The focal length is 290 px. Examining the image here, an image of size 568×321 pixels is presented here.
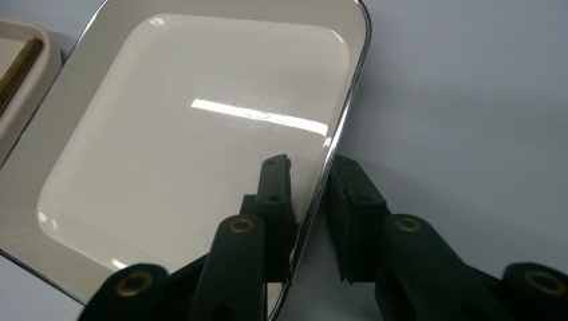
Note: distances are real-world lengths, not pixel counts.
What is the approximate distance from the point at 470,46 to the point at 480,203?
6.6 cm

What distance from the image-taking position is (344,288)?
4.04 inches

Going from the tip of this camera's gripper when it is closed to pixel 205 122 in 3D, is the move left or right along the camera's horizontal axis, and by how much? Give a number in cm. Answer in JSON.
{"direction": "left", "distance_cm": 4.6}

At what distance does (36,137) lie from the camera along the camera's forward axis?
0.492 feet

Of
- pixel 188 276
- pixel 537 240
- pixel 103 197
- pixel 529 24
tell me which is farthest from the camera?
pixel 103 197

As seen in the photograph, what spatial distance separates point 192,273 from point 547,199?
11.2 centimetres

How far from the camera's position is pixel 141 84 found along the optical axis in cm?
15.8

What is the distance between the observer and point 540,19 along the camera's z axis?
4.51 inches

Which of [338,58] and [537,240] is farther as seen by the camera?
[338,58]

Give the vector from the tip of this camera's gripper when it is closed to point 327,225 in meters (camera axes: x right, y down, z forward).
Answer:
(0.006, 0.014, -0.013)

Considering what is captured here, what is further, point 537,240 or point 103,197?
point 103,197

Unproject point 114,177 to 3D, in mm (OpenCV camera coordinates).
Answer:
(-83, 8, 143)

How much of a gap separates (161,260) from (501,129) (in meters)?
0.143

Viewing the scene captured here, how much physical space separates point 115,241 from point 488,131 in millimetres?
160

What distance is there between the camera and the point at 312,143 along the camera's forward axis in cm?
12.2

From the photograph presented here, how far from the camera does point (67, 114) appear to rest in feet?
0.518

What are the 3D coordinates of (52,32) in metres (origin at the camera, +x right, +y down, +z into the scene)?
(-0.157, -0.088, 0.198)

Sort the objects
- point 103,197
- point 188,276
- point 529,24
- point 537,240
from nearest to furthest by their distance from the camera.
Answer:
point 188,276
point 537,240
point 529,24
point 103,197

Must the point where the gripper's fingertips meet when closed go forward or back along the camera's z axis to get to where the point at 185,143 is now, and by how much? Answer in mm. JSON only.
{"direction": "forward", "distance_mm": 26}

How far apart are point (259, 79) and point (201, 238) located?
0.254 feet

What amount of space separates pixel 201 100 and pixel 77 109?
3.00 inches

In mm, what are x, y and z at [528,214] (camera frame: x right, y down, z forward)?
(81, 18, 95)

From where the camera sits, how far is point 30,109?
0.163 metres

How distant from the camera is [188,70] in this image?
15.3 cm

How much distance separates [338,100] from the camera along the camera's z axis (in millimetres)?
125

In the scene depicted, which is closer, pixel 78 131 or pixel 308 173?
pixel 308 173

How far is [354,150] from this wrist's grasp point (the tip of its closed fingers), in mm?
24
